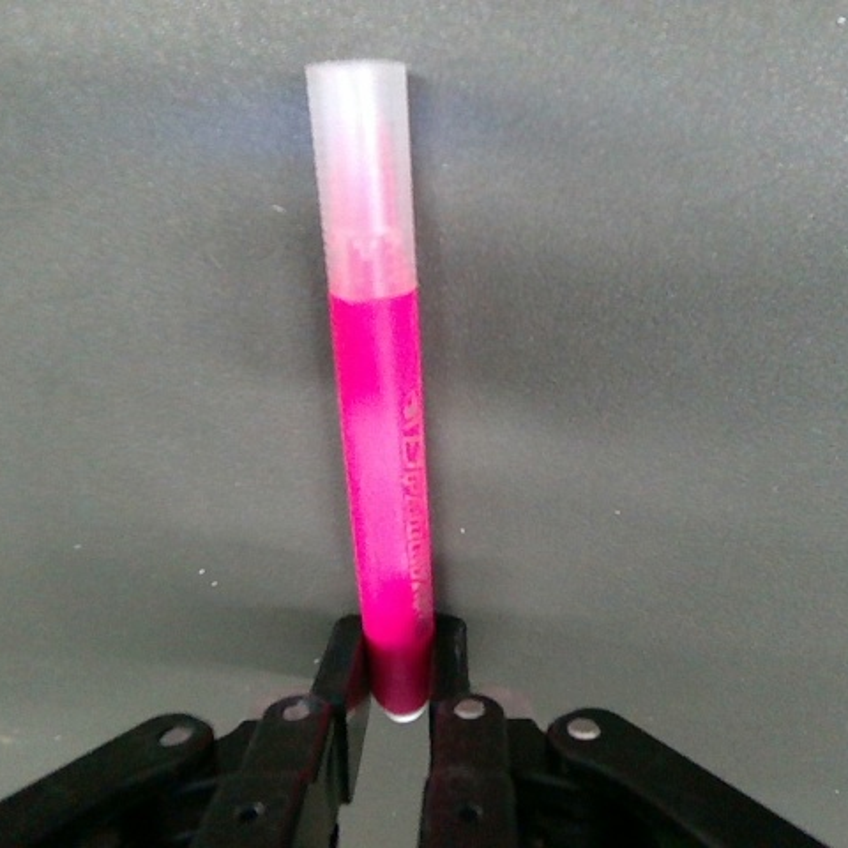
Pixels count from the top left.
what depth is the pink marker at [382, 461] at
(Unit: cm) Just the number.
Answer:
12
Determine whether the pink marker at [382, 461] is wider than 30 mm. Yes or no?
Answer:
no
